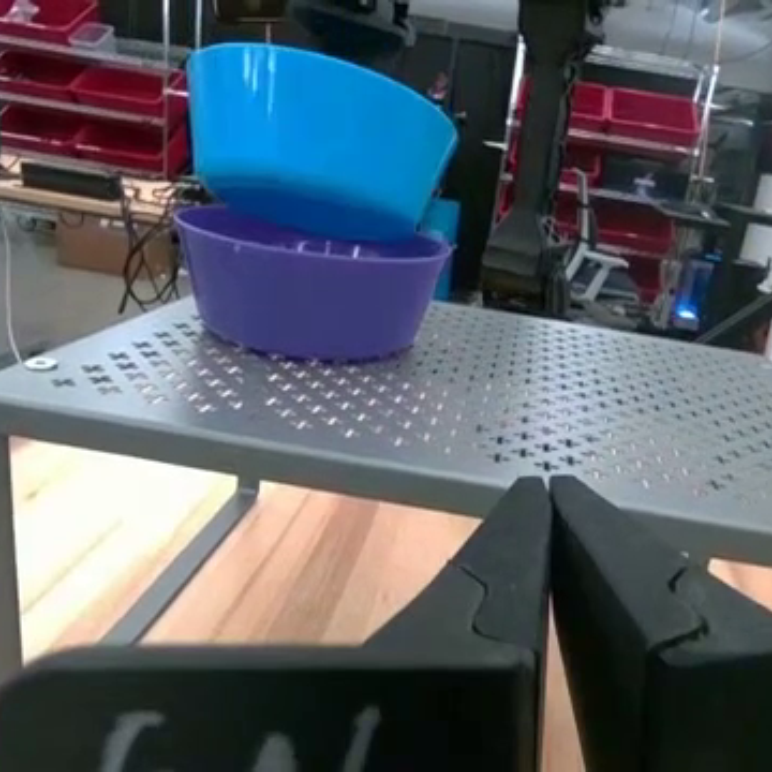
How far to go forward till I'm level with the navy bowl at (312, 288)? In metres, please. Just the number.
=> 0.159
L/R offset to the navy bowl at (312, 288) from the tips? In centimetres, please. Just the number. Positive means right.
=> -7.6
